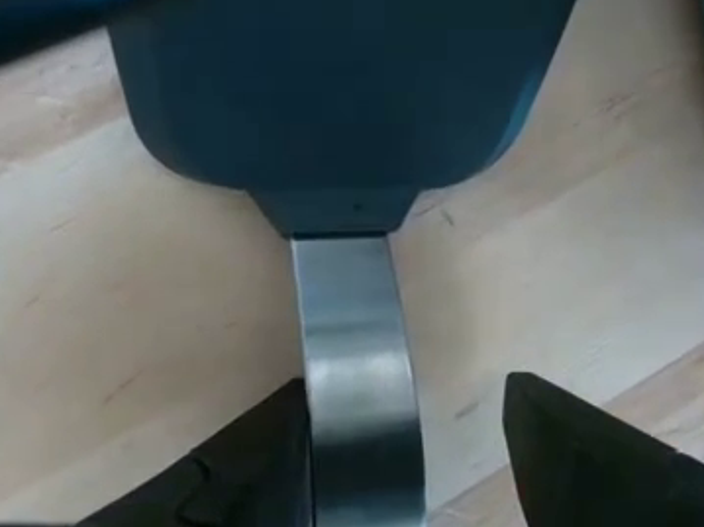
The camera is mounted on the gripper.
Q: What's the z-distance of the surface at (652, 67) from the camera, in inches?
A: 4.8 inches
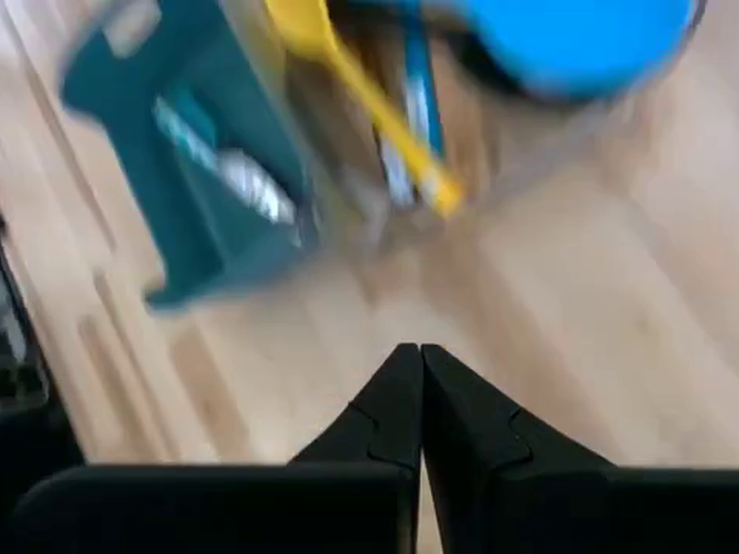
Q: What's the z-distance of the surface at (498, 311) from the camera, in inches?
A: 11.6 inches
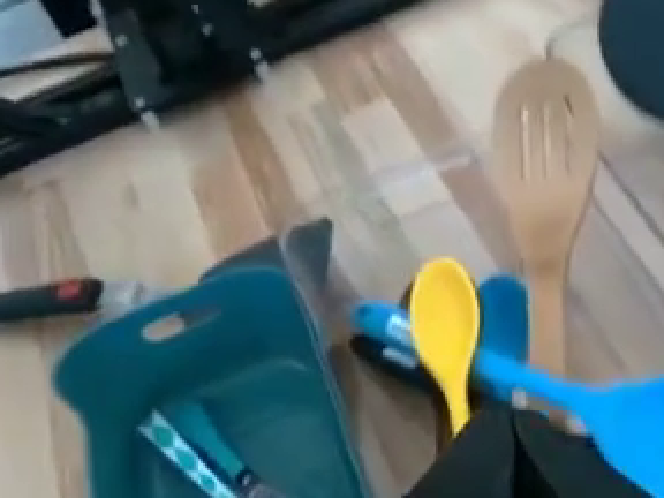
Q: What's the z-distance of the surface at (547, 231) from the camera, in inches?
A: 14.8 inches
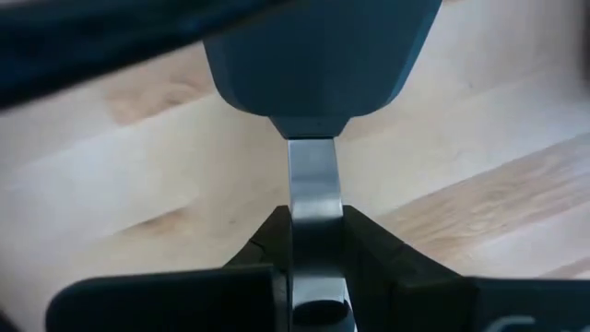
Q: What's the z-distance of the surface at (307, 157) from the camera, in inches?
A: 3.9 inches
